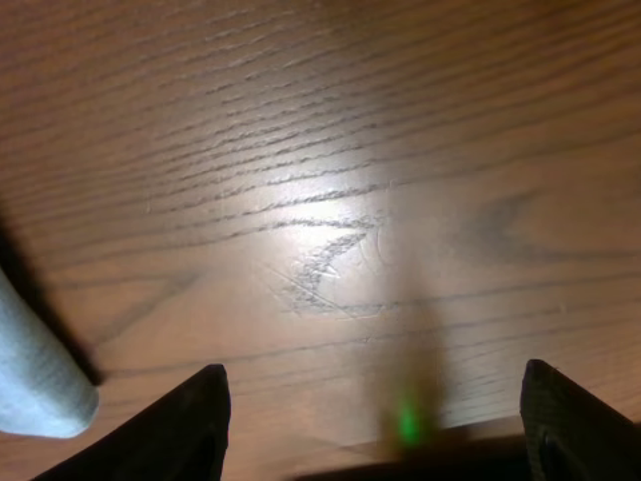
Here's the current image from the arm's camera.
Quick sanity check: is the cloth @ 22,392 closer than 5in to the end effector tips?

no

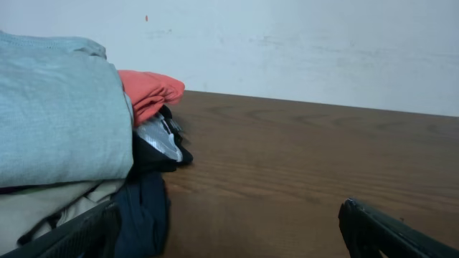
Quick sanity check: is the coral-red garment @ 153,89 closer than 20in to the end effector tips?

yes

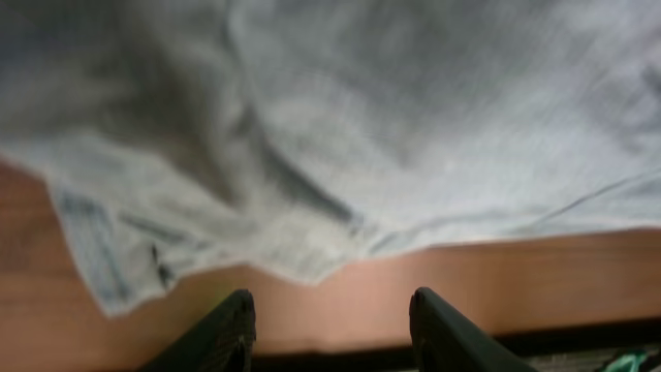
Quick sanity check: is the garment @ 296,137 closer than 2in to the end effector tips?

no

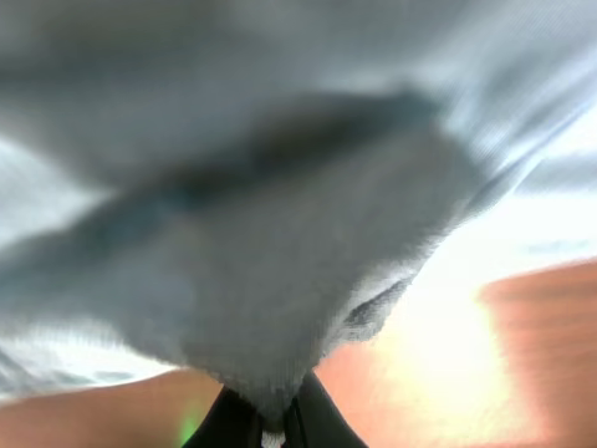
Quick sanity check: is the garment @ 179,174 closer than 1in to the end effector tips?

no

